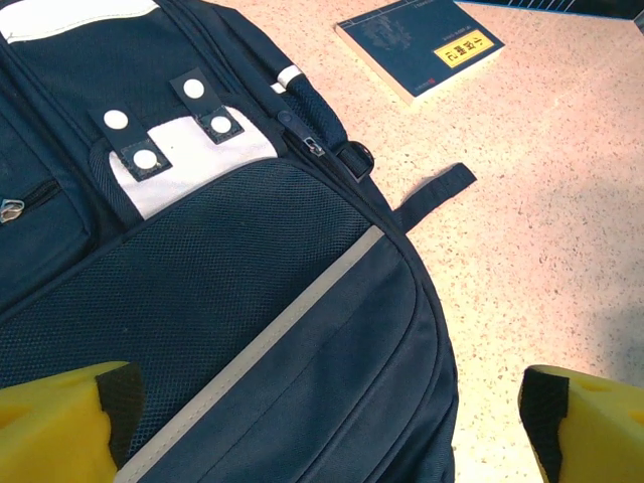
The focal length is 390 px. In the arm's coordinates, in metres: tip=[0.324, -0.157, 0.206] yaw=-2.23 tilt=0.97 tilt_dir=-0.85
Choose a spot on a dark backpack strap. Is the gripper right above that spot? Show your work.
Dark backpack strap: at (433, 192)
Where the gripper would land: (264, 413)
Offset right in the picture ≈ 0.151 m
Offset up in the picture ≈ 0.199 m
Picture right, in the arm's axes = (cos(yaw), sin(yaw)) = (cos(-2.23), sin(-2.23)) = (-0.612, -0.790)
Picture up, in the arm's axes = (-sin(yaw), cos(yaw)) = (0.790, -0.612)
Move = offset right × picture right + offset up × picture up = 0.151 × (-0.612, -0.790) + 0.199 × (0.790, -0.612) = (0.065, -0.241) m
Goal = tip + move = (0.324, -0.157) + (0.065, -0.241) = (0.389, -0.398) m
Distance to move = √(0.065² + (-0.241)²) = 0.250 m
Lined up (within 0.02 m)? 0.250 ≥ 0.02, so no
